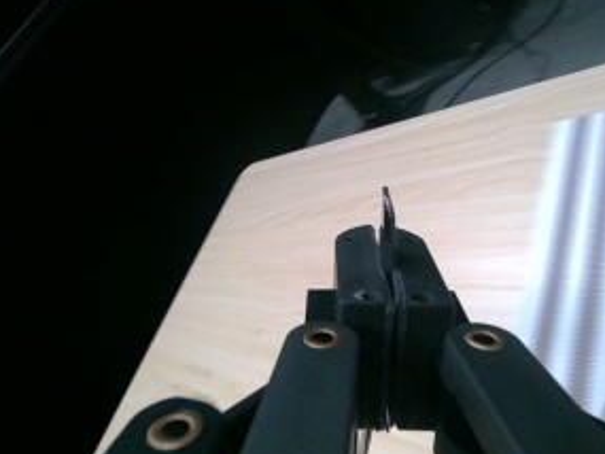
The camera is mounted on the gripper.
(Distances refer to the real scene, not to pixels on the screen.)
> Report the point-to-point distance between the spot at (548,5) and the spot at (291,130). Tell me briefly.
Estimated: 93 centimetres.
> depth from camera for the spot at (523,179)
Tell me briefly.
About 34 centimetres.
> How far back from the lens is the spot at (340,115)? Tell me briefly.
Depth: 170 centimetres.
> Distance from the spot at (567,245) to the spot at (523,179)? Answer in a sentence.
My estimate is 7 centimetres.
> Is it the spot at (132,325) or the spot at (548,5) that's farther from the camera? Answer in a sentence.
That's the spot at (548,5).
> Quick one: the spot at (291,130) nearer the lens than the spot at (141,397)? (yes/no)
no
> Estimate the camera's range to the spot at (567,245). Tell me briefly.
About 29 centimetres.
